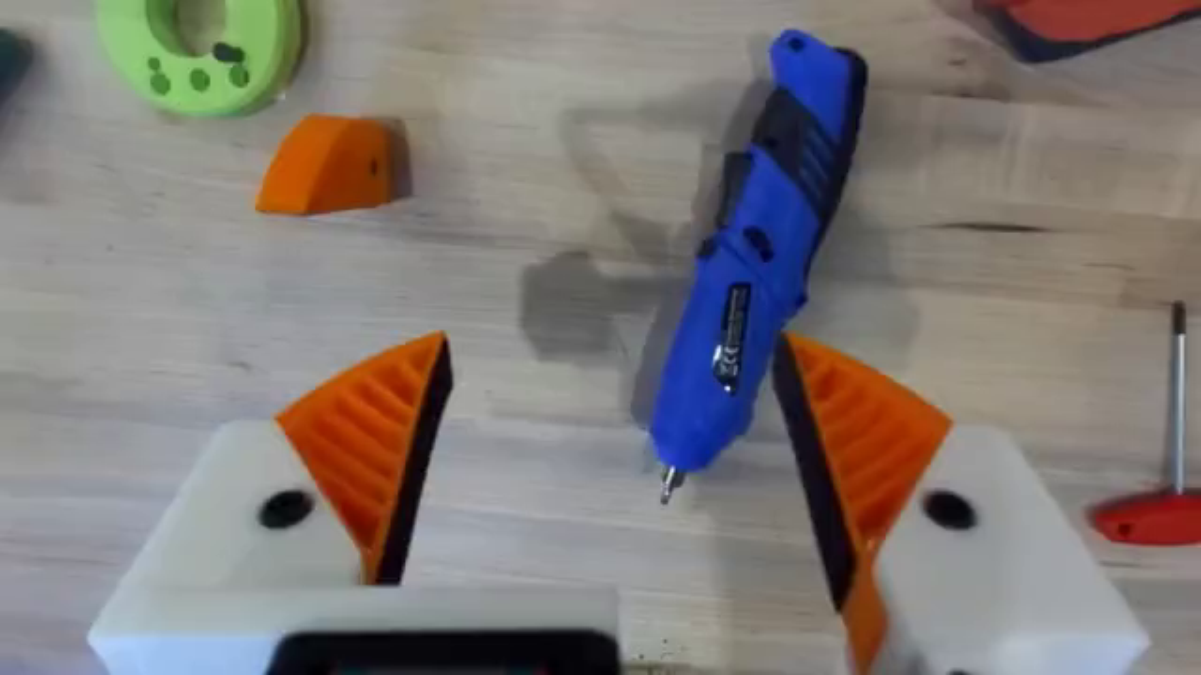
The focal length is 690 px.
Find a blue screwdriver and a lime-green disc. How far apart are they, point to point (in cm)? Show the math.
Blue screwdriver: at (751, 319), depth ≈ 30.5 cm
Lime-green disc: at (197, 44), depth ≈ 32.7 cm
Gap in the image plane ≈ 29.1 cm
Depth gap = 32.7 − 30.5 = 2.2 cm
Total distance = √(gap in the image plane² + depth gap²) = √(29.1² + 2.2²) = 29.2 cm
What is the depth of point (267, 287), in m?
0.355
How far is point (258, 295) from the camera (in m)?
0.356
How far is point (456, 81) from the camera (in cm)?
32.7
